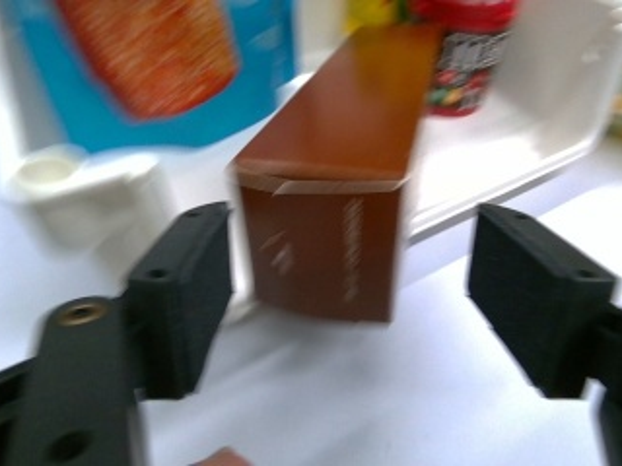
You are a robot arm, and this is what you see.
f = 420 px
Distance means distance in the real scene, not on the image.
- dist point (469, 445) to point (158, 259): 4.9 inches
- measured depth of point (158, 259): 3.1 inches
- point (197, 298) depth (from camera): 3.1 inches
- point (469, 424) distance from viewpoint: 5.8 inches
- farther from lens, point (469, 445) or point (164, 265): Point (469, 445)
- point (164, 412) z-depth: 5.8 inches
